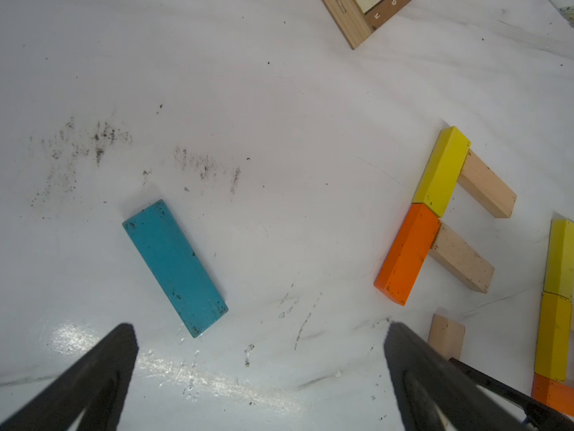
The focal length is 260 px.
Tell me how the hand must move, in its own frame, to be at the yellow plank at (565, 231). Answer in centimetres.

right 37.9 centimeters, then down 10.2 centimeters, then forward 20.7 centimeters

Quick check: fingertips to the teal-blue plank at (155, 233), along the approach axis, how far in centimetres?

8.4 centimeters

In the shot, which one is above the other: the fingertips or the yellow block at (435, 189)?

the yellow block at (435, 189)

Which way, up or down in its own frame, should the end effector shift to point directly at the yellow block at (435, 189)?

down

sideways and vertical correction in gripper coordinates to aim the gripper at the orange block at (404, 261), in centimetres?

right 13.2 centimeters, then down 7.6 centimeters

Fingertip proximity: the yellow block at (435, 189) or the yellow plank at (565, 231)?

the yellow block

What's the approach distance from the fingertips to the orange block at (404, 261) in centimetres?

12.7 centimeters

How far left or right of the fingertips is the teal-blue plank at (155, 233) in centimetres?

left 7.2 centimeters

